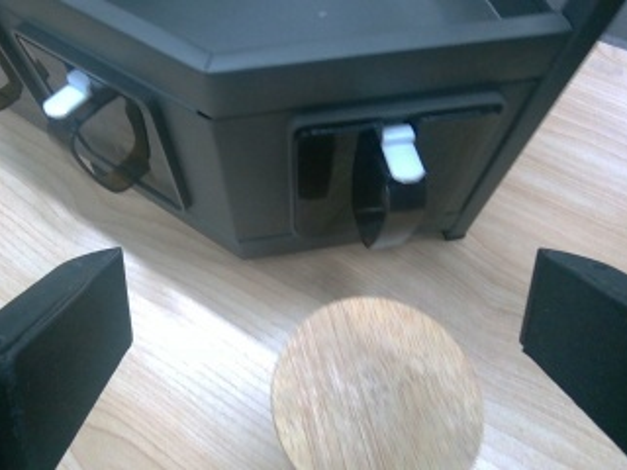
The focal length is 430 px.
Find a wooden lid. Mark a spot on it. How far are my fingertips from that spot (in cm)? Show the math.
Where the fingertips would meet: at (321, 259), depth ≈ 11.2 cm
Wooden lid: at (377, 384), depth ≈ 13.5 cm
Ahead = object depth − fingertip depth = 13.5 − 11.2 = 2.3 cm
Right of the fingertips ≈ 2.0 cm
Down from the fingertips ≈ 4.1 cm
Straight-line distance = √(ahead² + right² + down²) = √(2.3² + 2.0² + 4.1²) = 5.1 cm
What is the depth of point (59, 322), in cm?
6.8
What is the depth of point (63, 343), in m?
0.069
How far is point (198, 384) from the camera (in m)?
0.216
